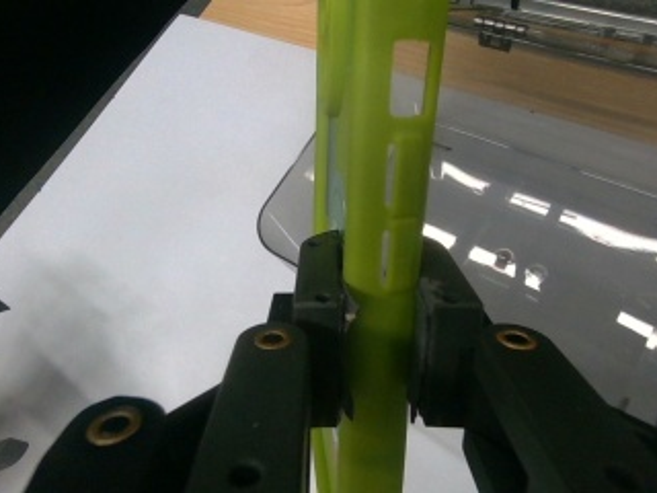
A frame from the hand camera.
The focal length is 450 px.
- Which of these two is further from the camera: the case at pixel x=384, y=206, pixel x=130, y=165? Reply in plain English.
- I think pixel x=130, y=165.
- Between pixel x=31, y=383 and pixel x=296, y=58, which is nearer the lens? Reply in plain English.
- The nearer one is pixel x=31, y=383.
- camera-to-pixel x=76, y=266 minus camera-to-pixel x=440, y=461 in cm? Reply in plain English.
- The gap is 13.5cm.
